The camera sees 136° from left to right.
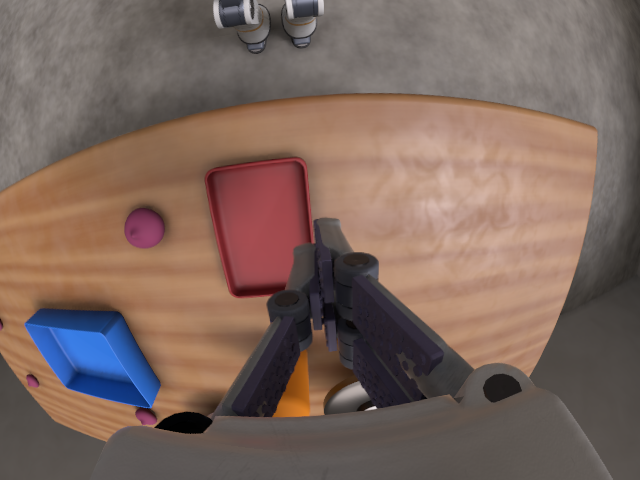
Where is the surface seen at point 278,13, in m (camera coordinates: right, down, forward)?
(-0.159, -0.865, 0.770)

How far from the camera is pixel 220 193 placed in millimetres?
236

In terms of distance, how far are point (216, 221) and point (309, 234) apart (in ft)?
0.29

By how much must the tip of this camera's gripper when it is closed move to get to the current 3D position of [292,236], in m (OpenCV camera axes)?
(-0.026, -0.019, 0.127)

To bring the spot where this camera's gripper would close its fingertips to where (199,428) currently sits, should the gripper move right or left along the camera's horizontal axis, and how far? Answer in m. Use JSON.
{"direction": "left", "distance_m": 0.026}

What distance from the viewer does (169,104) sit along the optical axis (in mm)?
866

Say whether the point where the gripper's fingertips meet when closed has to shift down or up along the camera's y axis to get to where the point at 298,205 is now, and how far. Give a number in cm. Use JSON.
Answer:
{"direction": "up", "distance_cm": 4.7}

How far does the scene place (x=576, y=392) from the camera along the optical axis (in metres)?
0.89

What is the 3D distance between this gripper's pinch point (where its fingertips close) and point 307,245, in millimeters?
15

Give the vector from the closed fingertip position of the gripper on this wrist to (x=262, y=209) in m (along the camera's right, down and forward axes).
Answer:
(-0.053, -0.044, 0.115)

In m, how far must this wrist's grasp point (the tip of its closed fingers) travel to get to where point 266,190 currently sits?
0.13

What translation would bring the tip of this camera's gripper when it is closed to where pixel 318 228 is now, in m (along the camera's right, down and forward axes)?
(0.000, -0.021, -0.008)

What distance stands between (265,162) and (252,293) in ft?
0.43

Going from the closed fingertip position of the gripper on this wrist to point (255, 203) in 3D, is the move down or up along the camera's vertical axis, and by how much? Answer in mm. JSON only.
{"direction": "up", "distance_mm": 49}

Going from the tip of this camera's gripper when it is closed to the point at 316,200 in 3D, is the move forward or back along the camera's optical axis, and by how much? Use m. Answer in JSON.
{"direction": "forward", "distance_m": 0.118}

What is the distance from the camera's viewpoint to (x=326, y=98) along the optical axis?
215 mm

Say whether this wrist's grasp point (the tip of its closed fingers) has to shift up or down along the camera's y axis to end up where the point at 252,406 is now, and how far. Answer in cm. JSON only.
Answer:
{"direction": "down", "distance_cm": 2.4}

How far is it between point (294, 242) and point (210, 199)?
0.291ft

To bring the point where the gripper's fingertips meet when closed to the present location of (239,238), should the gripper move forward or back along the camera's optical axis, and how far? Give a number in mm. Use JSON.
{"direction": "forward", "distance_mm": 123}

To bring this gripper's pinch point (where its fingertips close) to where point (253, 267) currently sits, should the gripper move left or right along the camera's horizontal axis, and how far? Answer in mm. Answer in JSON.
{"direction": "left", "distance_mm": 67}
